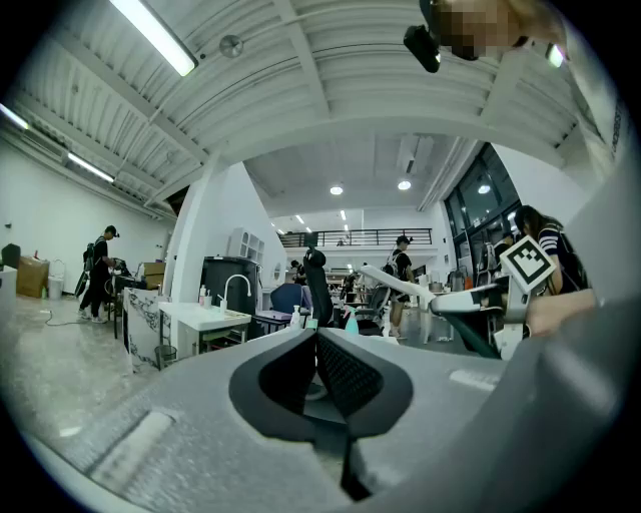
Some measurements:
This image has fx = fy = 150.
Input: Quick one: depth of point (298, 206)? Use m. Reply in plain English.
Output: Close to 6.70 m.
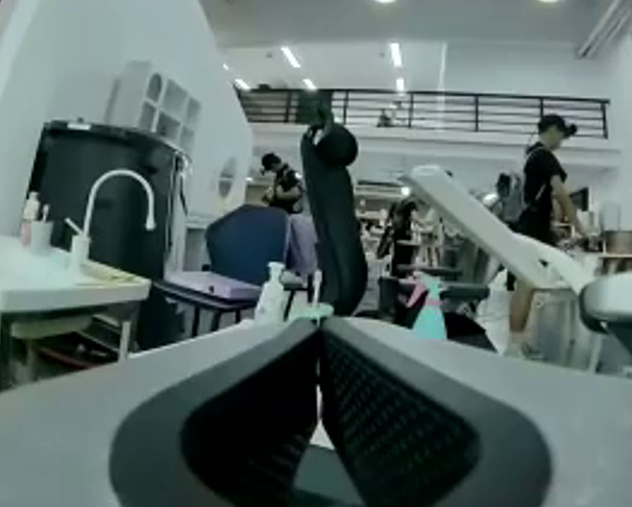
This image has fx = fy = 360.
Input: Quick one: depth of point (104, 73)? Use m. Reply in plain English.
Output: Close to 2.32 m.
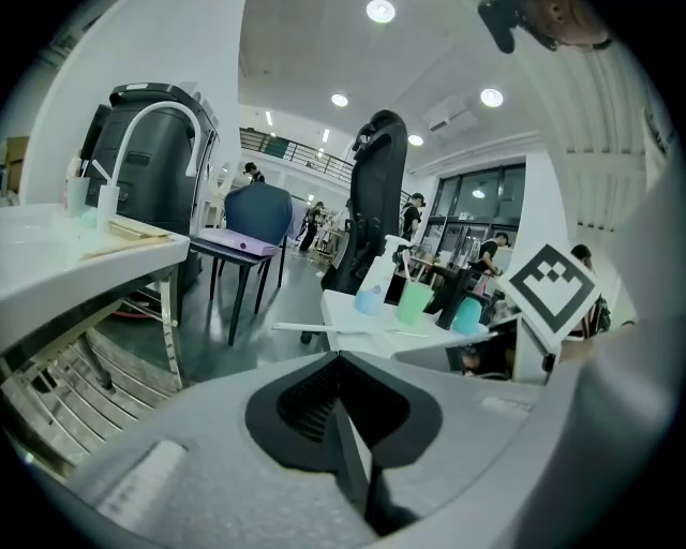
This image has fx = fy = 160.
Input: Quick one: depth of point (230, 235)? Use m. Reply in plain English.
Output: Close to 0.65 m.
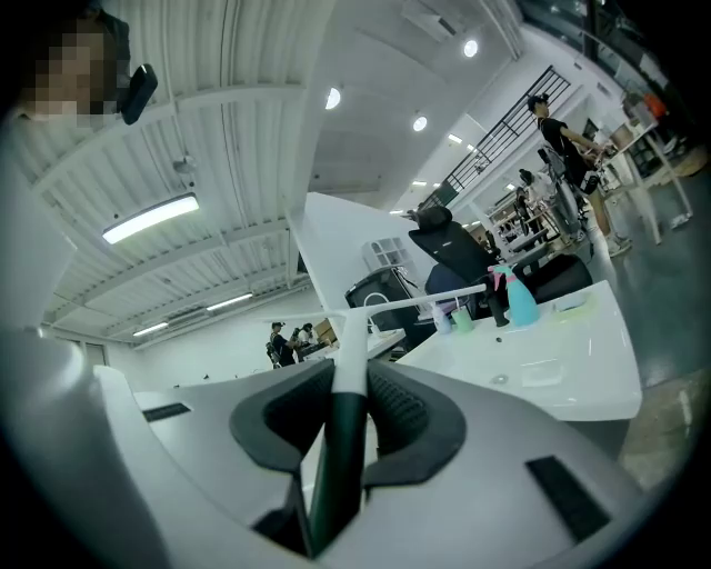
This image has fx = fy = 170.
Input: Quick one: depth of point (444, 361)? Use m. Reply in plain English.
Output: Close to 0.47 m.
